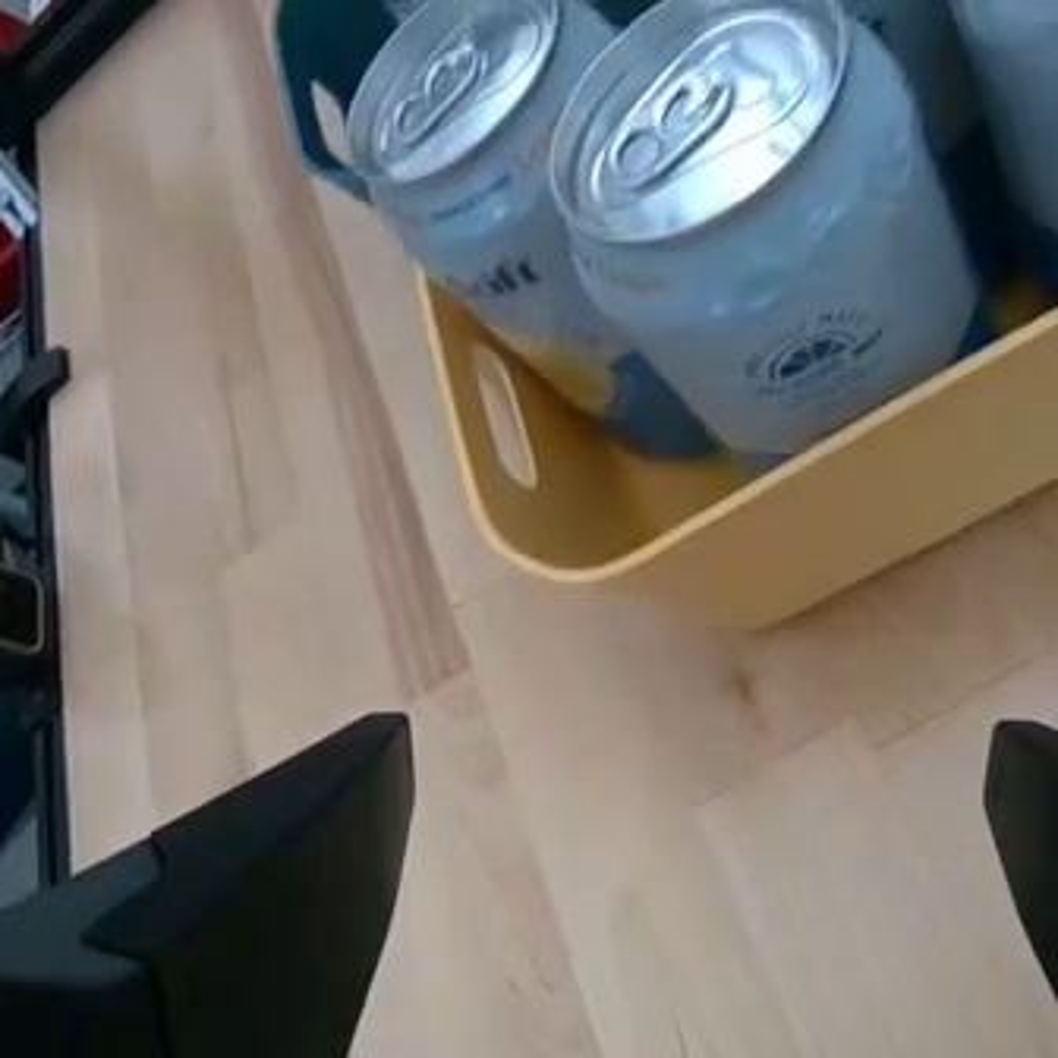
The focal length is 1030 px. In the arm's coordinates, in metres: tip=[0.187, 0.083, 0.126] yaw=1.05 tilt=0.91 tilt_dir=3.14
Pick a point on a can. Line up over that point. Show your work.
Can: pixel (776, 269)
Spot straight below the gripper: (1005, 873)
Offset right in the image: about 0.002 m
Offset up in the image: about 0.082 m
Image right, in the arm's axes = (cos(yaw), sin(yaw)) = (cos(1.05), sin(1.05)) = (0.498, 0.867)
Image up, in the arm's axes = (-sin(yaw), cos(yaw)) = (-0.867, 0.498)
Move = offset right * image right + offset up * image up = 0.002 * (0.498, 0.867) + 0.082 * (-0.867, 0.498) = (-0.070, 0.043) m
New position = tip + move = (0.187, 0.083) + (-0.070, 0.043) = (0.117, 0.126) m
Length of the move = sqrt((-0.070)^2 + 0.043^2) = 0.082 m
Already lined up (within 0.02 m)? 0.082 >= 0.02, so no
